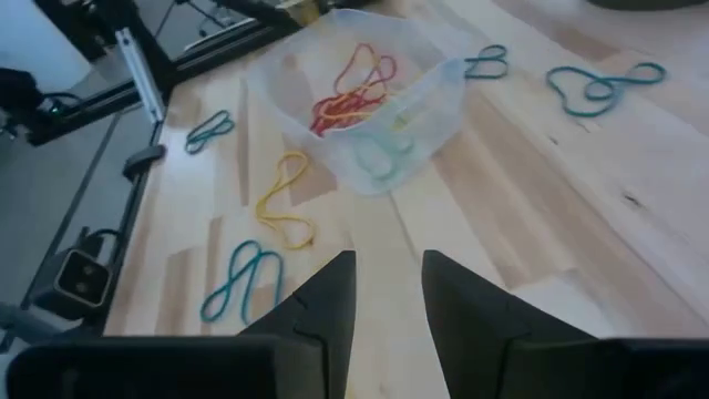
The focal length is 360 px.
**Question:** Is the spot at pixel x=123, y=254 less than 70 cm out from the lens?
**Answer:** Yes.

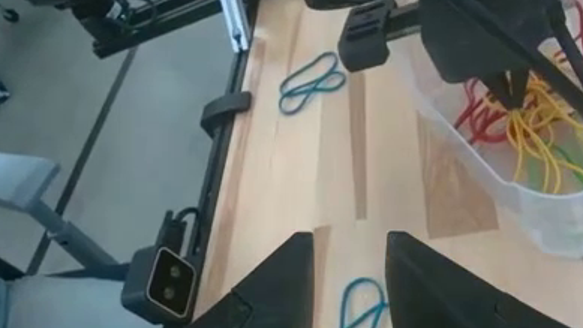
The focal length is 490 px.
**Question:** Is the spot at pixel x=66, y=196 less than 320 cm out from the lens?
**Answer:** Yes.

